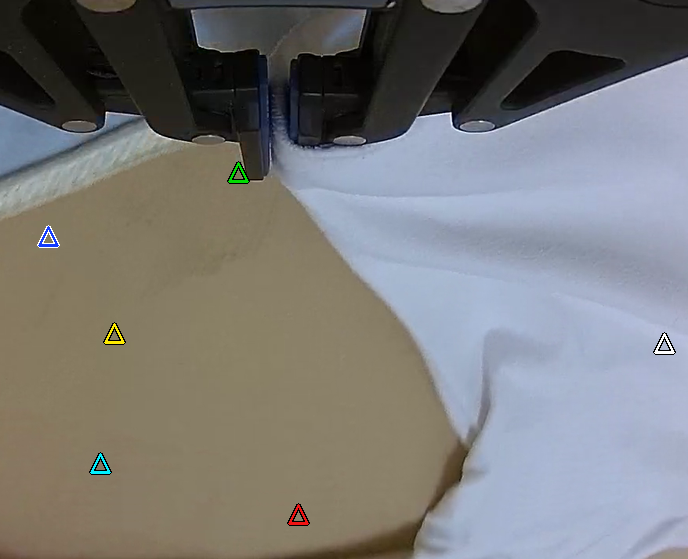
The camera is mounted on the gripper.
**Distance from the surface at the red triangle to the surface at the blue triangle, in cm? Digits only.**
23.5

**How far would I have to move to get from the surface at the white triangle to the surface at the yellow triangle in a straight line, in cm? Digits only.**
29.9

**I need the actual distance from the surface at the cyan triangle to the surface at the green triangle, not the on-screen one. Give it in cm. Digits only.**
19.6

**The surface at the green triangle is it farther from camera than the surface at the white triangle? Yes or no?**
no

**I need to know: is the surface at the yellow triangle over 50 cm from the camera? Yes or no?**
no

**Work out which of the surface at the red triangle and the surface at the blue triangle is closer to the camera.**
surface at the blue triangle

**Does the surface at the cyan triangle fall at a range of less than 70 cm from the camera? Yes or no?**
yes

